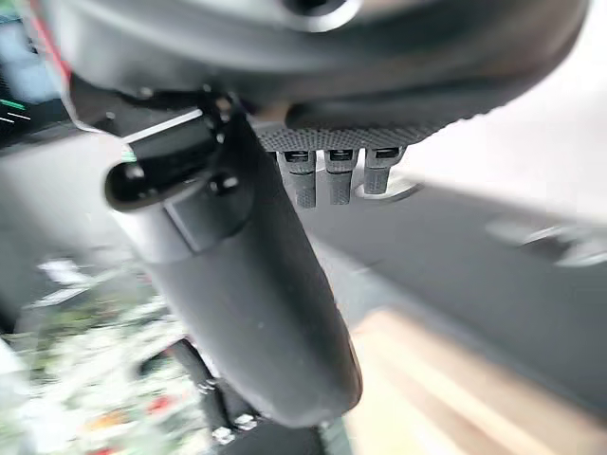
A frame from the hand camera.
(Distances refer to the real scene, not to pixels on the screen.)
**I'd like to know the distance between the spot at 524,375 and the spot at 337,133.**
The segment joining the spot at 524,375 and the spot at 337,133 has a length of 45.4 cm.

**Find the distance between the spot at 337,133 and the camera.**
From the lens, the spot at 337,133 is about 7.5 cm away.

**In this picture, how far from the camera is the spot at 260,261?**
The distance between the lens and the spot at 260,261 is 6.6 cm.

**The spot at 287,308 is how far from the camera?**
Measured from the camera, the spot at 287,308 is 7.7 cm away.

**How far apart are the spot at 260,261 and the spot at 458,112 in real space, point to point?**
Measured in 3D, the distance from the spot at 260,261 to the spot at 458,112 is 5.5 cm.

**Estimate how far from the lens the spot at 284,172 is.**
Measured from the camera, the spot at 284,172 is 14.5 cm away.

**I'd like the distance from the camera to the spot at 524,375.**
The spot at 524,375 is at a depth of 36.7 cm.

